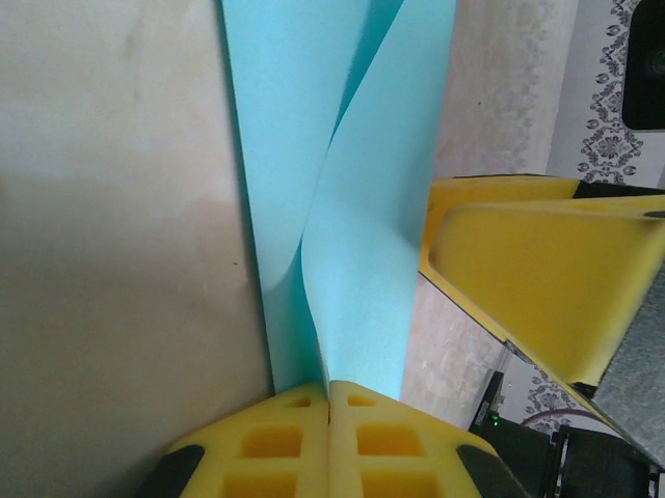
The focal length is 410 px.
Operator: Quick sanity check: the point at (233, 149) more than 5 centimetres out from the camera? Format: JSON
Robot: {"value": true}
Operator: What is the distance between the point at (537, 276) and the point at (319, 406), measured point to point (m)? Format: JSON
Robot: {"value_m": 0.048}
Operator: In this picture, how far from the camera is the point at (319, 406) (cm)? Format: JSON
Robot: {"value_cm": 7.8}
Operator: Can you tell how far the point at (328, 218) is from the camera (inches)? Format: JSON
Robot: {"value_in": 3.3}
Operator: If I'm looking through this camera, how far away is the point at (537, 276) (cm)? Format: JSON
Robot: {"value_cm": 7.6}
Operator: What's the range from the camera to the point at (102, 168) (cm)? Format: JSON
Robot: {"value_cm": 4.8}
